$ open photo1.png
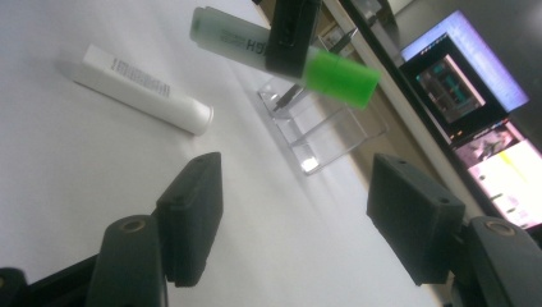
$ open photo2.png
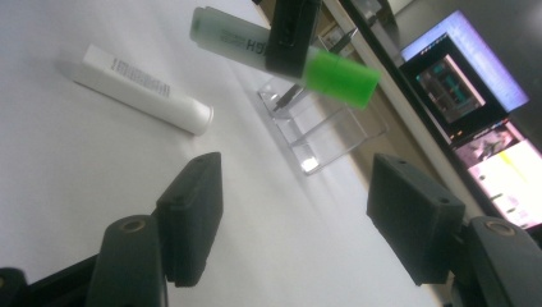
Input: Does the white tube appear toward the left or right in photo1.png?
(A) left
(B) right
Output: (A)
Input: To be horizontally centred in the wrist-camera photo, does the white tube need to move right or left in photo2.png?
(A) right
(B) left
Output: (A)
